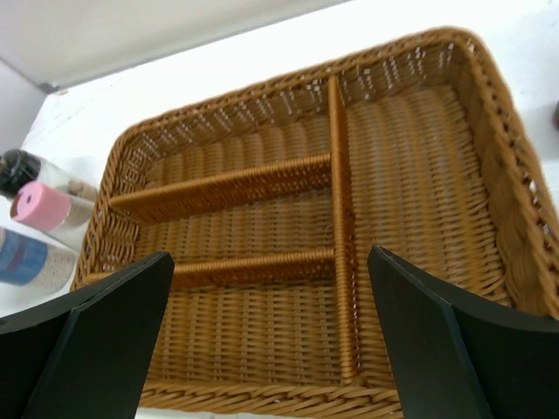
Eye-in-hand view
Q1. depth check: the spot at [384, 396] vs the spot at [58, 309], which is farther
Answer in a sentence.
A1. Between the spot at [384, 396] and the spot at [58, 309], the more distant from the lens is the spot at [384, 396].

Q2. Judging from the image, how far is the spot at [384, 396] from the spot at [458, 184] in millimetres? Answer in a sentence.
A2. The spot at [458, 184] lies at a distance from the spot at [384, 396] of about 178 millimeters.

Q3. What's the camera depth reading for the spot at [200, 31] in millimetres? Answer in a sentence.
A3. The camera is separated from the spot at [200, 31] by 551 millimeters.

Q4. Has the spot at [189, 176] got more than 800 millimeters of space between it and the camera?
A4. No.

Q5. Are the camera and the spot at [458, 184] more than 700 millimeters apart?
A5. No.

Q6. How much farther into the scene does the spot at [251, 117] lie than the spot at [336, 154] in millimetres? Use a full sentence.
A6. The distance from the camera to the spot at [251, 117] minus the distance to the spot at [336, 154] comes out to 102 millimeters.

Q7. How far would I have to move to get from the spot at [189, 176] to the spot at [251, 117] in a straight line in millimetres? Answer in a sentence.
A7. The straight-line distance between the spot at [189, 176] and the spot at [251, 117] is 105 millimeters.

